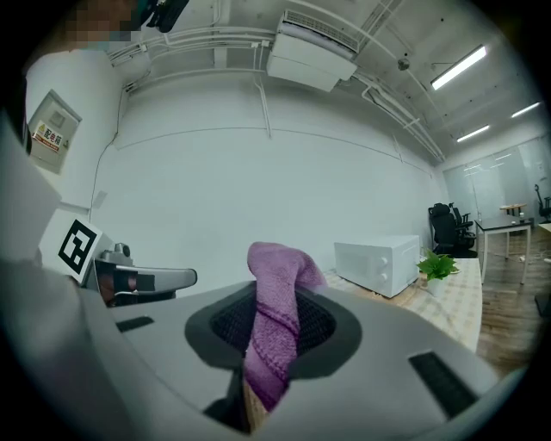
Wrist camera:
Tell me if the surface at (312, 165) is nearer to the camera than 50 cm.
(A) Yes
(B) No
B
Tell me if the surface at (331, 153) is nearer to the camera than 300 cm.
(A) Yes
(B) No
A
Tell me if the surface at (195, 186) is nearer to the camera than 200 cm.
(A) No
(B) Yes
B
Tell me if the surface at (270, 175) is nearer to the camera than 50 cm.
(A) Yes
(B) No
B
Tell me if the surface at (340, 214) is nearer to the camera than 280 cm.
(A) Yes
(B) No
A
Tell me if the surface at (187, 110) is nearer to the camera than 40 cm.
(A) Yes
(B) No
B
